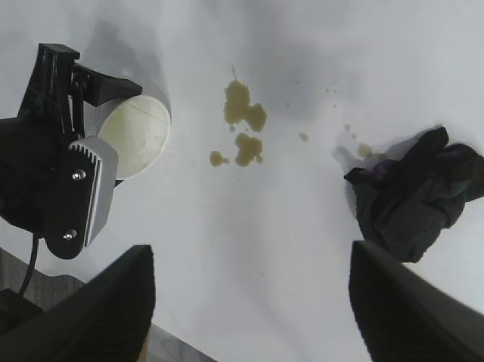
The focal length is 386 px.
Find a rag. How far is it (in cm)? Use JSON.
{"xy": [416, 196], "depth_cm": 25.8}
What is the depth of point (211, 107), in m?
0.366
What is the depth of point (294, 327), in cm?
36.7
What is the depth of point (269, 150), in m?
0.348
